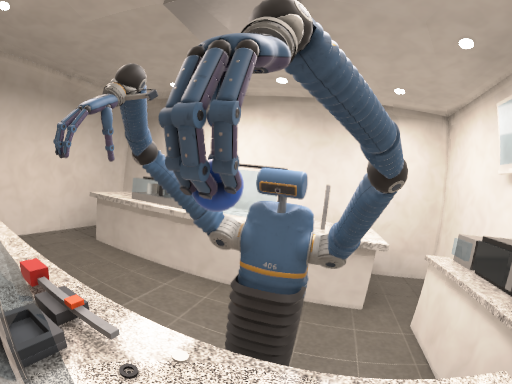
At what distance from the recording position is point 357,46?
2.491m

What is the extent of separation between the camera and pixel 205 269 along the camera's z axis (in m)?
3.456

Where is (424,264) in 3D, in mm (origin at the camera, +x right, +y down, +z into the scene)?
(3280, 1411, 3983)

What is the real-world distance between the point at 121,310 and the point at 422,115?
17.353 feet

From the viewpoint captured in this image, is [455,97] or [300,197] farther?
[455,97]

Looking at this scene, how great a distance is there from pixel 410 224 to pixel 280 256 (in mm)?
4176

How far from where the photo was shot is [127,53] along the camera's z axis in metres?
3.148

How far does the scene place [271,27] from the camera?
0.711 feet

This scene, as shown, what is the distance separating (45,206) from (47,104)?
201.9cm

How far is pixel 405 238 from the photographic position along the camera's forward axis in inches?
161.98

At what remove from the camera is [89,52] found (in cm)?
296.0

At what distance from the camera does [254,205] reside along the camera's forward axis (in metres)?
1.105

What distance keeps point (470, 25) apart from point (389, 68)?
1.441 m

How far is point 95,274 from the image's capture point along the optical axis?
277.9 cm

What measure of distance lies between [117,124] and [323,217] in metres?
5.272

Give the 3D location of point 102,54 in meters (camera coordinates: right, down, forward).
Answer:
(-2.473, -2.215, 3.092)

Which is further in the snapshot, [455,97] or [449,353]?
[455,97]

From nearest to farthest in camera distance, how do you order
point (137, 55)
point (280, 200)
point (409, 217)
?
point (280, 200)
point (137, 55)
point (409, 217)

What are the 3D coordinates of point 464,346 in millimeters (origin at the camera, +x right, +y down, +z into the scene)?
(1567, 1161, 1161)

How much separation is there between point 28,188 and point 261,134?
4.791 metres

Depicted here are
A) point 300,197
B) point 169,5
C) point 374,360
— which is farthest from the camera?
point 169,5

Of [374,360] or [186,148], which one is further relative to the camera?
[374,360]

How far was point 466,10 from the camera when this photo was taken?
1.233 metres
